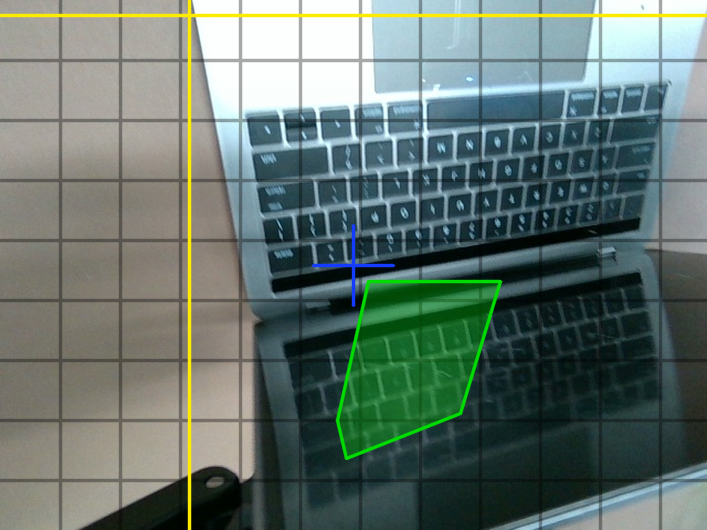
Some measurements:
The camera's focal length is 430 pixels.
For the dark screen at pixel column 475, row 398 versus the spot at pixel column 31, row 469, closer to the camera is the dark screen at pixel column 475, row 398.
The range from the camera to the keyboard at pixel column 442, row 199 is 27 centimetres.
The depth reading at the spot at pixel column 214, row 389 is 28 centimetres.
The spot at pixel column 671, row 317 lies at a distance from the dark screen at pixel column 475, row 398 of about 14 centimetres.
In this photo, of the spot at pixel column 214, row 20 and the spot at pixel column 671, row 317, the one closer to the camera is the spot at pixel column 214, row 20.
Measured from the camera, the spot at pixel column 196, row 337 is 26 centimetres away.
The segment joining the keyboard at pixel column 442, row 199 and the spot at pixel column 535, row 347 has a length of 10 centimetres.
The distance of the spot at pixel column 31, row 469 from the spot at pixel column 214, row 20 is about 29 centimetres.
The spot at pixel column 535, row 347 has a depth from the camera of 22 centimetres.
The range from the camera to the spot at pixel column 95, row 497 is 29 centimetres.
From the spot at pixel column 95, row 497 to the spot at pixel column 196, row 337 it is 14 centimetres.
